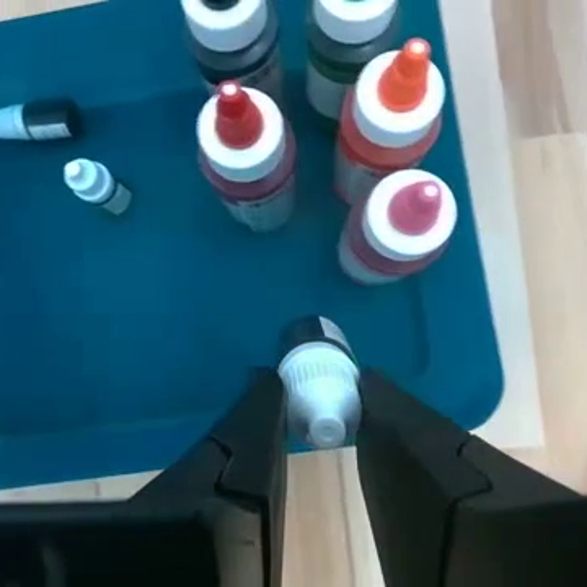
If a vertical crop line were drawn between the tiny white-capped bottle seen at x=93, y=185 and the cap seen at x=238, y=116, which side, left or right, should you keep to retain the cap seen at x=238, y=116?
Right.
A hand reaching in from which edge of the photo is more likely to knock the tiny white-capped bottle seen at x=93, y=185, left or right?
Left.
